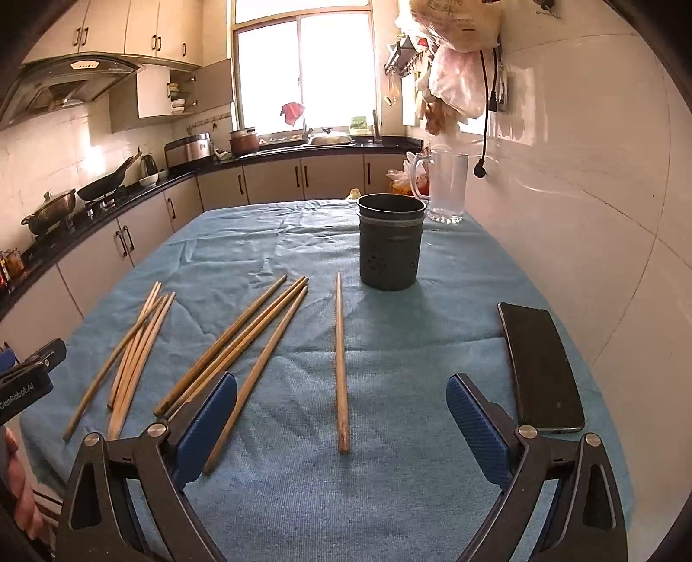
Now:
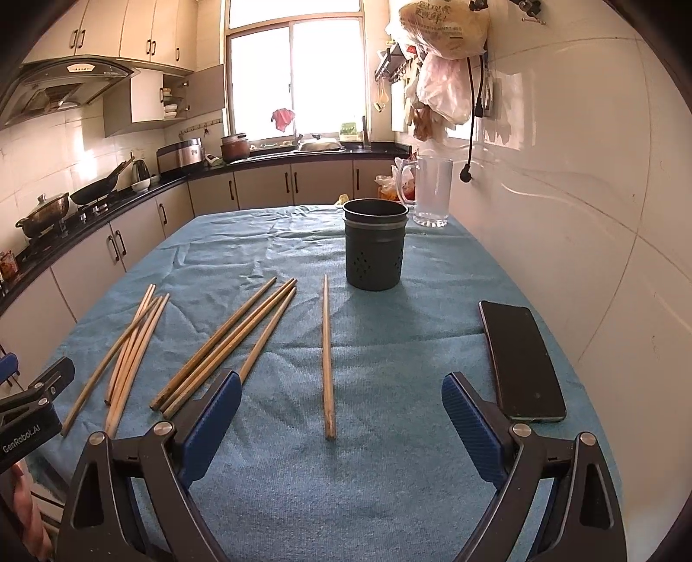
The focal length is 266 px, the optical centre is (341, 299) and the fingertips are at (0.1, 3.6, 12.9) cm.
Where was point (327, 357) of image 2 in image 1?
[340, 362]
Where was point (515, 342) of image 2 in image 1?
[535, 346]
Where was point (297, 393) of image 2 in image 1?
[308, 402]
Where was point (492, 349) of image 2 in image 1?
[512, 354]
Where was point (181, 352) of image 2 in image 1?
[187, 354]
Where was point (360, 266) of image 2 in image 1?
[376, 264]
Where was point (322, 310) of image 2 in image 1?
[335, 310]
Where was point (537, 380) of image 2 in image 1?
[557, 388]
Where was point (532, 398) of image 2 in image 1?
[553, 408]
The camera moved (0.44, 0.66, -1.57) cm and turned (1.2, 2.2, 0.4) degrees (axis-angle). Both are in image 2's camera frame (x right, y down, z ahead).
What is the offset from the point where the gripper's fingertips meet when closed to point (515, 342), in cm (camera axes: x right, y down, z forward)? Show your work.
In image 1: (535, 346)
Lens distortion: too large to triangulate
Depth ≈ 23.4 cm
Right of the camera ≈ 18.4 cm
Down from the camera ≈ 4.5 cm
Offset = (right, down, depth) − fingertips = (18.4, 4.5, 23.4) − (0.1, 3.6, 12.9) = (18.3, 0.9, 10.5) cm
Between the fingers? no
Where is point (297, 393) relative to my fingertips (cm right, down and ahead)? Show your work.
In image 1: (308, 402)
Lens distortion: small
Corrected for the turn = (308, 402) rotated by (-1.2, -2.2, -0.4) degrees = (298, 409)
Shift in y = 409 − 393 = 16 px
Pixels from centre = 409 − 299 = 110 px
Depth = (focal length × move down − pixels from centre × move ahead) / shift = (266 × 0.66 − 110 × (-1.57)) / 16 = (175.56 − (-172.7)) / 16 = 348.26 / 16 = 21.8 cm
Right of the camera ≈ -3.8 cm
Down from the camera ≈ 8.2 cm
Offset = (right, down, depth) − fingertips = (-3.8, 8.2, 21.8) − (0.1, 3.6, 12.9) = (-3.9, 4.6, 8.9) cm
Between the fingers? no
